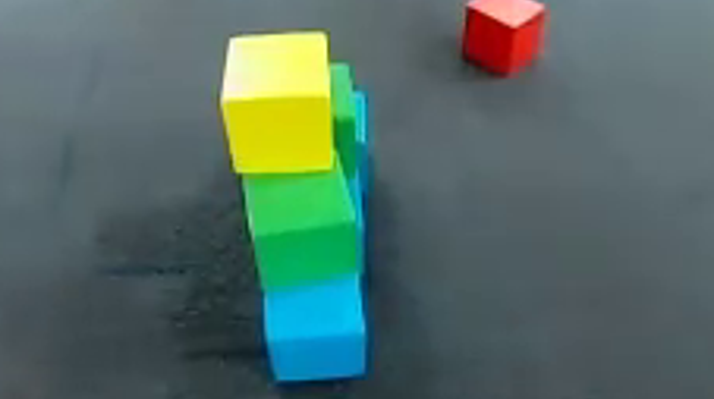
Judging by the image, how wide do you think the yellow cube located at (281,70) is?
approx. 3.1 cm
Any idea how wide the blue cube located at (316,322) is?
approx. 3.0 cm
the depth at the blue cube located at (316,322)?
approx. 20.2 cm
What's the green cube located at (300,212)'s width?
approx. 3.0 cm
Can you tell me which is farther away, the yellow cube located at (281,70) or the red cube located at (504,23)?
the red cube
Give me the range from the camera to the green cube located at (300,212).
approx. 19.4 cm
